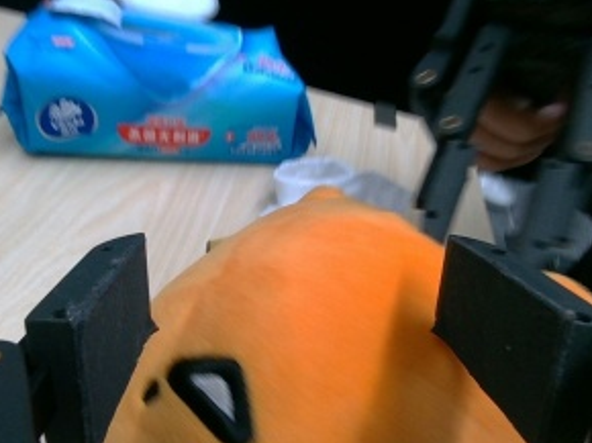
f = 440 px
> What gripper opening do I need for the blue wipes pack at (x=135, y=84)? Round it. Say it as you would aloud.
ten centimetres
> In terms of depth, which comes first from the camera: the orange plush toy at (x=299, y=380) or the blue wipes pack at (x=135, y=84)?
the orange plush toy
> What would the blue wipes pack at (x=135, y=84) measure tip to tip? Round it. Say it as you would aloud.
nineteen centimetres
